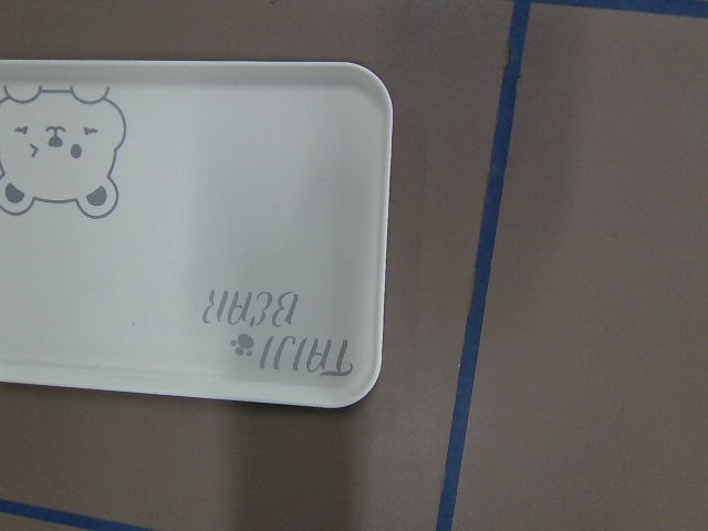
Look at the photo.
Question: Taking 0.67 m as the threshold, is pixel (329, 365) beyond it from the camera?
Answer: nope

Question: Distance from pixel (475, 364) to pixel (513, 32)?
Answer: Close to 0.215 m.

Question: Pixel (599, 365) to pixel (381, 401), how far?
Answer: My estimate is 0.144 m.

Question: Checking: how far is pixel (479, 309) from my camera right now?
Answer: It's roughly 0.336 m from the lens.

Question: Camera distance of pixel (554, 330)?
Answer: Close to 0.333 m.

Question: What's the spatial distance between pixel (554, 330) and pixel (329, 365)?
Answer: 0.151 m

